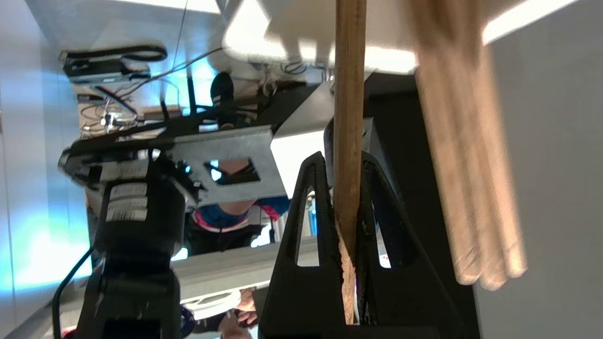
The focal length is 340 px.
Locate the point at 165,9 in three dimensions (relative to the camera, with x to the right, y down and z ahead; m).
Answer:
(-0.429, -0.505, 1.084)

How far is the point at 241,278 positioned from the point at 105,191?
27.25 inches

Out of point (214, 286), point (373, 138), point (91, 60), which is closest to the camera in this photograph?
point (373, 138)

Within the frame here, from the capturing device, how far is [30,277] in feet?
2.085

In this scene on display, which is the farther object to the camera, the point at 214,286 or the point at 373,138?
the point at 214,286

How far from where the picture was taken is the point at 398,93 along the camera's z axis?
30.0 centimetres

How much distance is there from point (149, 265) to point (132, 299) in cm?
3.4

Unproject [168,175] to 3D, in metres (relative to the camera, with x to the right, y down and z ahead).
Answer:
(-0.139, 0.006, 0.354)

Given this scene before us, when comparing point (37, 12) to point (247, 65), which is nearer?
point (37, 12)

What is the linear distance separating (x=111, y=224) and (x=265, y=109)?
184 millimetres

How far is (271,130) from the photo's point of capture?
0.314 metres

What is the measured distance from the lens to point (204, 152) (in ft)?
1.109

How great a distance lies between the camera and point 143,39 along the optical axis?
1224 millimetres

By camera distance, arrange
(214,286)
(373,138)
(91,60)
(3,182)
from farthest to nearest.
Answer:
1. (91,60)
2. (214,286)
3. (3,182)
4. (373,138)

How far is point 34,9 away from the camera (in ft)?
3.380

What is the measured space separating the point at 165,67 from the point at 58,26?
388 mm

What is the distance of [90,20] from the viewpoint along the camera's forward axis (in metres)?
1.098

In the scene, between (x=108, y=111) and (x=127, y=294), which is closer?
(x=127, y=294)

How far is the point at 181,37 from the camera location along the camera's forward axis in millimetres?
1241

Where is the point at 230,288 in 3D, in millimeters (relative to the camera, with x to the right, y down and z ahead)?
(-198, 331, 930)

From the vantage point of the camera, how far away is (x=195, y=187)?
39.4 cm

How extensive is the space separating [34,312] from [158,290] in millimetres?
503

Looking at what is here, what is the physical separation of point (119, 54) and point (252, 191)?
1186 millimetres
